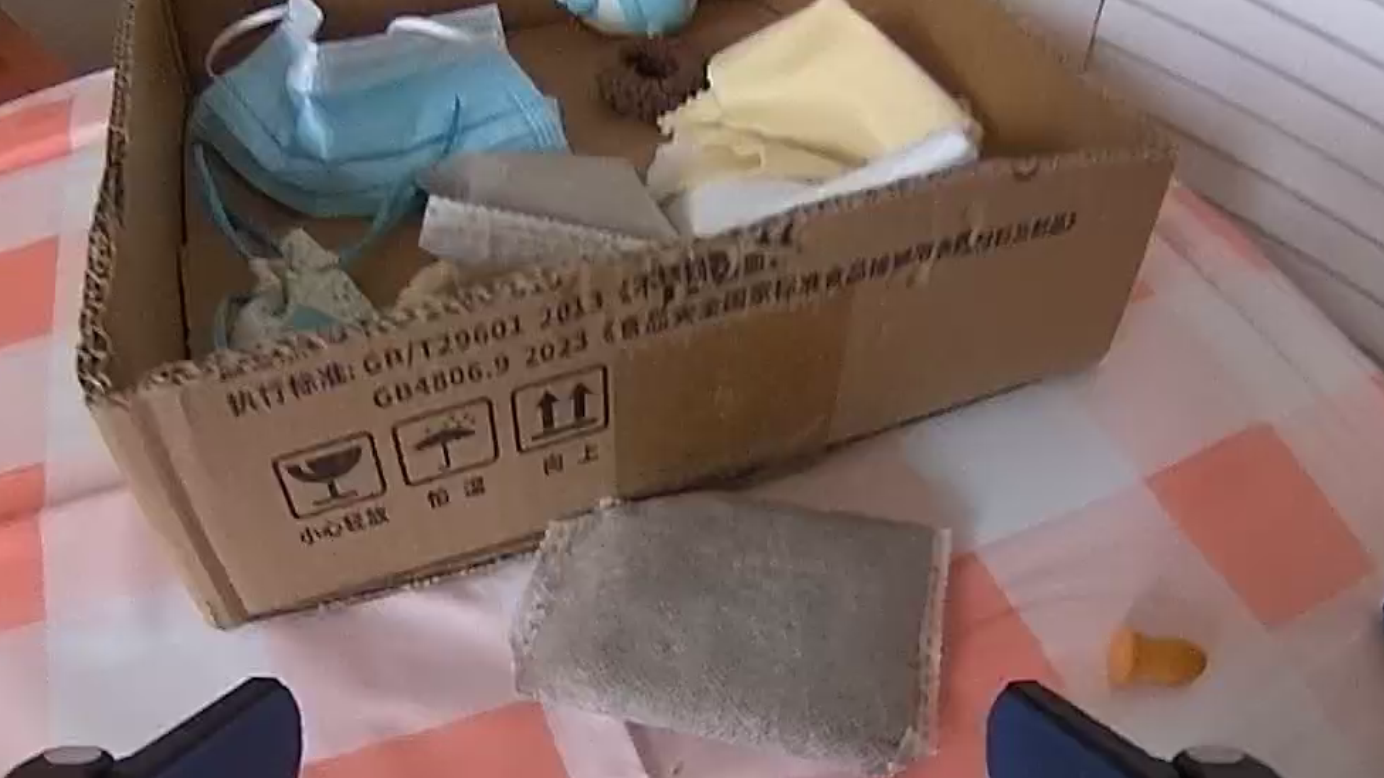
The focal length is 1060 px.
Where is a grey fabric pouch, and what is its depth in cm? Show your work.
Location: (736, 625)
Opposite edges: (525, 586), (941, 659)
Size in the image = √((941 − 525)² + (659 − 586)²) = 422 px
True size ≈ 9.3 cm
Depth = focal length × true size ÷ size in the image = 1060 × 9.3 ÷ 422 = 23.4 cm
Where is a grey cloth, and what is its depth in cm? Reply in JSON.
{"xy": [546, 209], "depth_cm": 25.5}
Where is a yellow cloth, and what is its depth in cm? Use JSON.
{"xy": [824, 99], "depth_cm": 30.5}
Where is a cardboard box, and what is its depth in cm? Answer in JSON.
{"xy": [854, 369], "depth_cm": 24.3}
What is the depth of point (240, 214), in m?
0.30
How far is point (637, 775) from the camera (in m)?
0.21
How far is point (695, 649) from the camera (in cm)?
21.5
